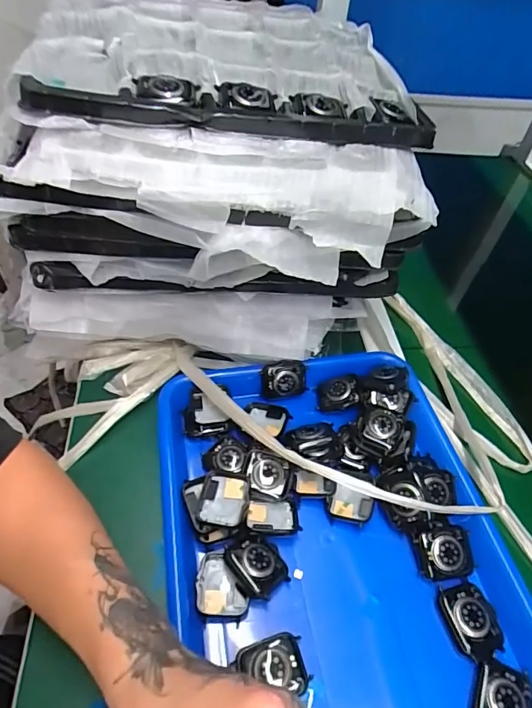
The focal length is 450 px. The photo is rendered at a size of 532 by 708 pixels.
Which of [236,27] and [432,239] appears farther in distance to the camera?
[432,239]

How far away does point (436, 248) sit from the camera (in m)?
0.98

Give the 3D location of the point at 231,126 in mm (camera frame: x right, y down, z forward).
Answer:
(-25, -165, 325)

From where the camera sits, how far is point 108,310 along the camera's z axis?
0.40 meters

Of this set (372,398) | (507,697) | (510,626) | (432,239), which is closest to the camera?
(507,697)

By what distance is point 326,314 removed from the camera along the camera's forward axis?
41.1 cm

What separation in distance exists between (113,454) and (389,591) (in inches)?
10.46

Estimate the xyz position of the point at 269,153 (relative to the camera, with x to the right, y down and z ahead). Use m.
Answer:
(0.003, -0.145, 0.323)

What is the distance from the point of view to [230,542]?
1.123ft

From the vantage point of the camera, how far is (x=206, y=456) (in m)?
0.39

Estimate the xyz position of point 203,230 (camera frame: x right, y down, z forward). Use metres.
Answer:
(-0.045, -0.088, 0.321)

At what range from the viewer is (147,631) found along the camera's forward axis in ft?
0.81

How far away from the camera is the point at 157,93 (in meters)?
0.33

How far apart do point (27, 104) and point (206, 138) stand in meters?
0.12

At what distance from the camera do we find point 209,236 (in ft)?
1.06

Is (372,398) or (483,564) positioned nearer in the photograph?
(483,564)

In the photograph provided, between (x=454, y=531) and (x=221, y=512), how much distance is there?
0.18 meters

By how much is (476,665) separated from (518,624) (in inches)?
1.74

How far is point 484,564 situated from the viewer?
0.34 meters

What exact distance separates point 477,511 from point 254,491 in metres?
0.17

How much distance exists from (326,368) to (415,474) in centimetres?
13.5

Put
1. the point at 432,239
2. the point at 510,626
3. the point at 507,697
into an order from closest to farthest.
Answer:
the point at 507,697, the point at 510,626, the point at 432,239

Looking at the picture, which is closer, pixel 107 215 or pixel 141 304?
pixel 107 215
